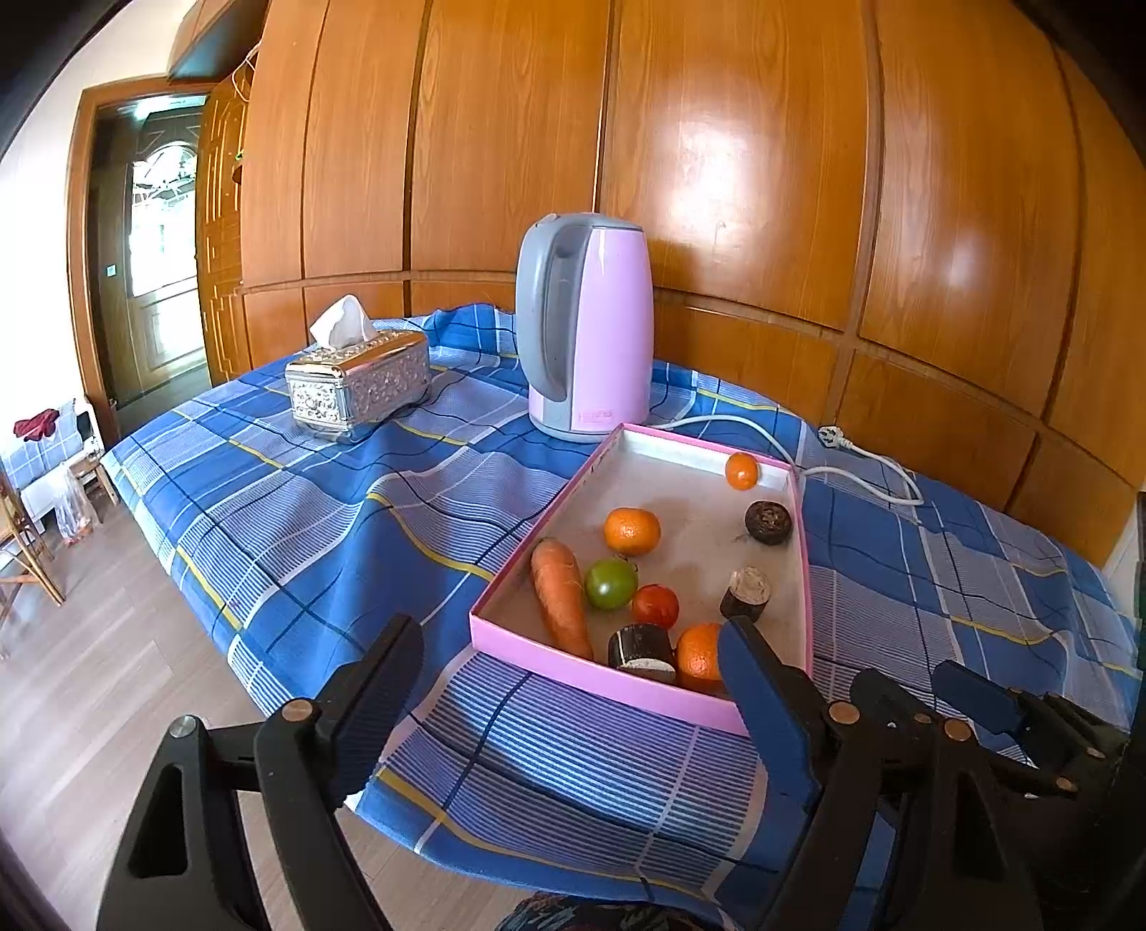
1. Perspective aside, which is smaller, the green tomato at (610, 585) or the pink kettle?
green tomato
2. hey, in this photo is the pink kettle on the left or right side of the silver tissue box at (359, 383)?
right
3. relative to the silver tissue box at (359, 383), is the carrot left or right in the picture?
right
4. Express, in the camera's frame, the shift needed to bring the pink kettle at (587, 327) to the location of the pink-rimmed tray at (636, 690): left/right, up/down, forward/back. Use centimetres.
right 1.5, down 26.3 and back 21.1
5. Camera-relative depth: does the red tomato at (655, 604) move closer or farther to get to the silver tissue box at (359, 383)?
farther
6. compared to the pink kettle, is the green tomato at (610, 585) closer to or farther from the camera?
closer
